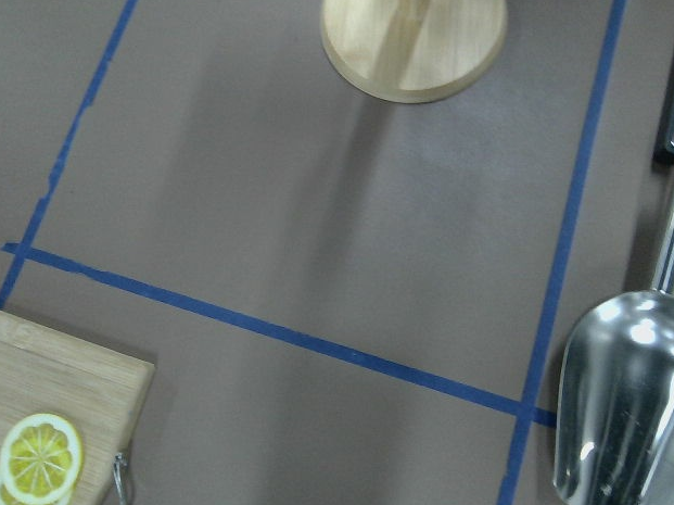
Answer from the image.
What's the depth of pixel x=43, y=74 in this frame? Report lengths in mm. The camera is 439 mm from pixel x=43, y=74.
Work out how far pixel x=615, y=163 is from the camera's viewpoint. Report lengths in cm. That's 37.3 cm.
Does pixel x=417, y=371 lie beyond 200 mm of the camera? Yes
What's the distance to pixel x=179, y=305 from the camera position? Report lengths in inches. I'd say 15.1 in.
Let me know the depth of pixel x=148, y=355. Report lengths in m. Its depth is about 0.377 m.
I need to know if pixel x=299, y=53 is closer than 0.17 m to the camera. No
